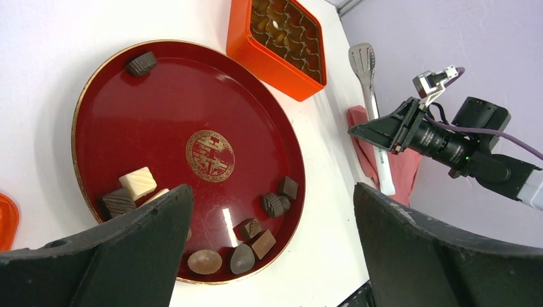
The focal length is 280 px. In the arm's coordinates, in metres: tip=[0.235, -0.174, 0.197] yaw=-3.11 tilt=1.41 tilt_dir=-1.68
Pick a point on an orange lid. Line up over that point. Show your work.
Orange lid: pixel (8, 208)
Going straight down, the gripper lands at: (151, 239)
Gap right in the picture ~ -0.111 m
Gap up in the picture ~ 0.011 m
Picture right, in the arm's axes = (cos(yaw), sin(yaw)) = (cos(-3.11), sin(-3.11)) = (-1.000, -0.032)
Picture up, in the arm's axes = (-sin(yaw), cos(yaw)) = (0.032, -1.000)
Move = gap right * picture right + gap up * picture up = -0.111 * (-1.000, -0.032) + 0.011 * (0.032, -1.000) = (0.111, -0.007) m
Target = tip + move = (0.235, -0.174) + (0.111, -0.007) = (0.346, -0.181) m
Length of the move = sqrt(0.111**2 + (-0.007)**2) = 0.111 m
Lined up before the move (within 0.02 m)? 0.111 >= 0.02, so no
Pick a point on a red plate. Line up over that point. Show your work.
Red plate: pixel (155, 121)
Going straight down, the gripper lands at: (151, 239)
Gap right in the picture ~ -0.023 m
Gap up in the picture ~ 0.128 m
Picture right, in the arm's axes = (cos(yaw), sin(yaw)) = (cos(-3.11), sin(-3.11)) = (-1.000, -0.032)
Picture up, in the arm's axes = (-sin(yaw), cos(yaw)) = (0.032, -1.000)
Move = gap right * picture right + gap up * picture up = -0.023 * (-1.000, -0.032) + 0.128 * (0.032, -1.000) = (0.027, -0.127) m
Target = tip + move = (0.235, -0.174) + (0.027, -0.127) = (0.262, -0.301) m
Length of the move = sqrt(0.027**2 + (-0.127)**2) = 0.130 m
Lined up before the move (within 0.02 m)? 0.130 >= 0.02, so no
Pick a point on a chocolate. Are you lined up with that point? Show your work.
Chocolate: pixel (116, 201)
Going straight down, the gripper lands at: (151, 239)
Gap right in the picture ~ -0.043 m
Gap up in the picture ~ 0.025 m
Picture right, in the arm's axes = (cos(yaw), sin(yaw)) = (cos(-3.11), sin(-3.11)) = (-1.000, -0.032)
Picture up, in the arm's axes = (-sin(yaw), cos(yaw)) = (0.032, -1.000)
Move = gap right * picture right + gap up * picture up = -0.043 * (-1.000, -0.032) + 0.025 * (0.032, -1.000) = (0.044, -0.024) m
Target = tip + move = (0.235, -0.174) + (0.044, -0.024) = (0.279, -0.198) m
Length of the move = sqrt(0.044**2 + (-0.024)**2) = 0.050 m
Lined up (within 0.02 m)? 0.050 >= 0.02, so no
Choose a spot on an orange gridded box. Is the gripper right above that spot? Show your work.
Orange gridded box: pixel (274, 44)
Going straight down, the gripper lands at: (151, 239)
Gap right in the picture ~ 0.124 m
Gap up in the picture ~ 0.327 m
Picture right, in the arm's axes = (cos(yaw), sin(yaw)) = (cos(-3.11), sin(-3.11)) = (-1.000, -0.032)
Picture up, in the arm's axes = (-sin(yaw), cos(yaw)) = (0.032, -1.000)
Move = gap right * picture right + gap up * picture up = 0.124 * (-1.000, -0.032) + 0.327 * (0.032, -1.000) = (-0.114, -0.331) m
Target = tip + move = (0.235, -0.174) + (-0.114, -0.331) = (0.121, -0.505) m
Length of the move = sqrt((-0.114)**2 + (-0.331)**2) = 0.350 m
Lined up (within 0.02 m)? 0.350 >= 0.02, so no
